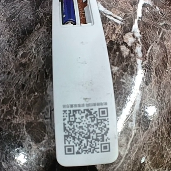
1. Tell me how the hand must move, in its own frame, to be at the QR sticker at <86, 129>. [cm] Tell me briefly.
Move the gripper 0.7 centimetres right, 3.6 centimetres up and 0.4 centimetres back.
